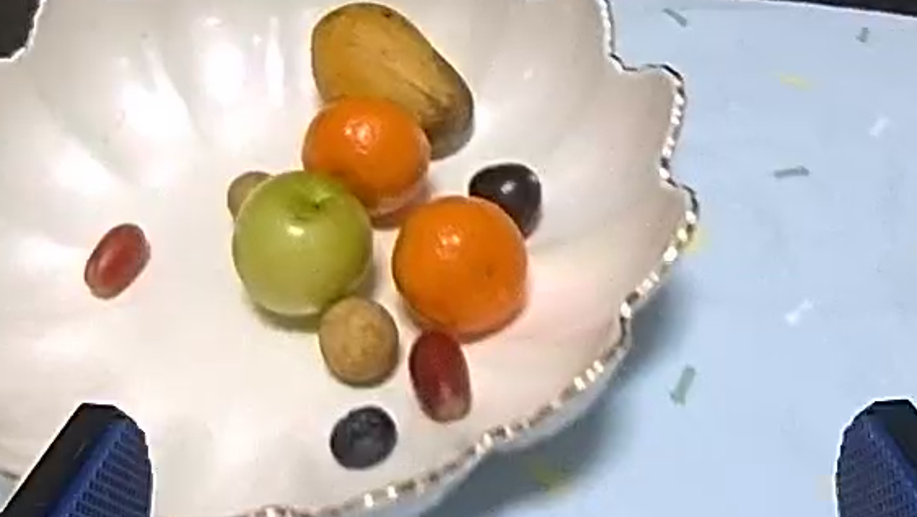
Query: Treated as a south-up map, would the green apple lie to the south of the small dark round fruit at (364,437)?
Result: Yes
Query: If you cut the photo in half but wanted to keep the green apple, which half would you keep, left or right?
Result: Left
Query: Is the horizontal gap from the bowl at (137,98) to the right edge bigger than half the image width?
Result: Yes
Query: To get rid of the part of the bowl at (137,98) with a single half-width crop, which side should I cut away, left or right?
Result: Left
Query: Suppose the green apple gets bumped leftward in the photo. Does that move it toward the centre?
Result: No
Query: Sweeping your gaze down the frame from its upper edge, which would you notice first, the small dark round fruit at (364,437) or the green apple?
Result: The green apple
